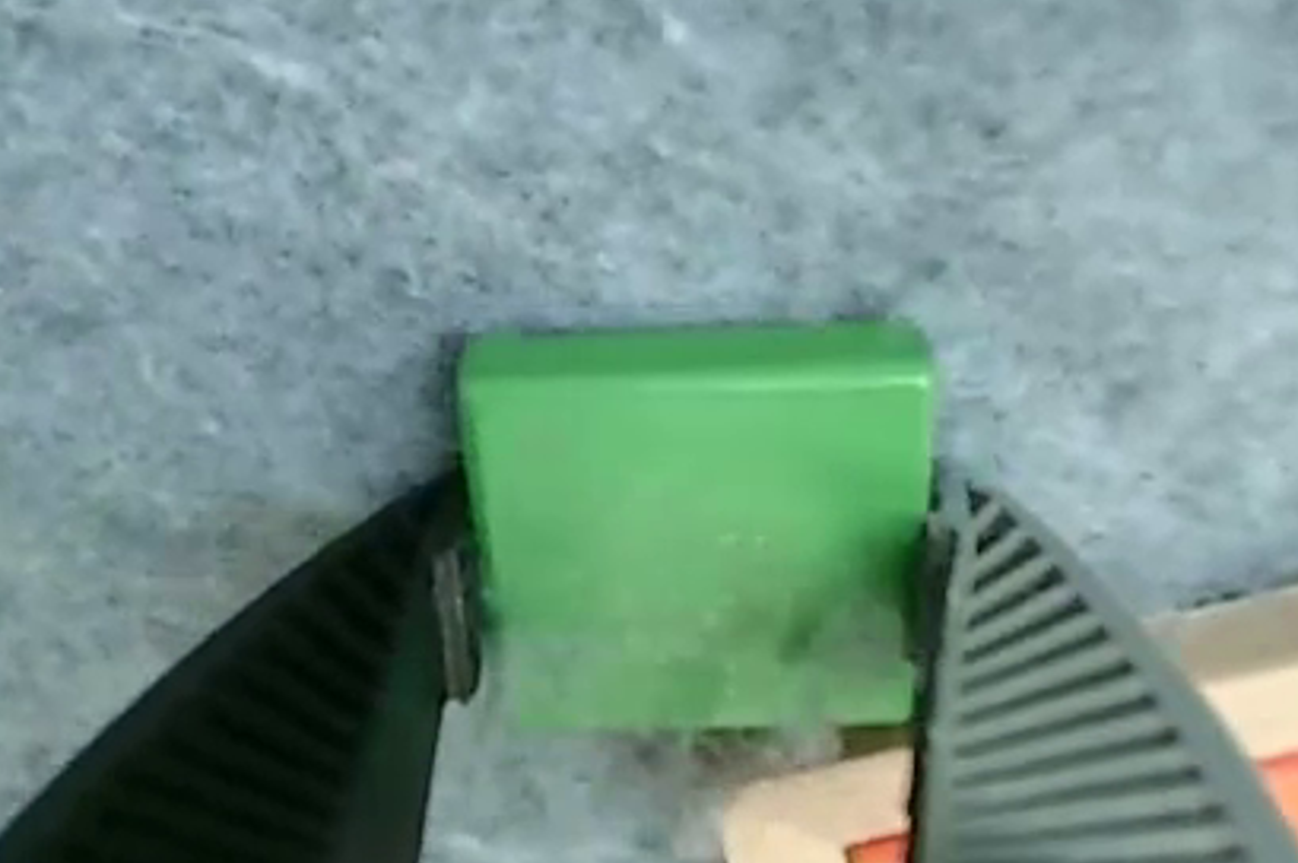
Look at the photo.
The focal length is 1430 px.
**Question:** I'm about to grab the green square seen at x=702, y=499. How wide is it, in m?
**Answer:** 0.036

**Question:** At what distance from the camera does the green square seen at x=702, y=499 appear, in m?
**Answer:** 0.117

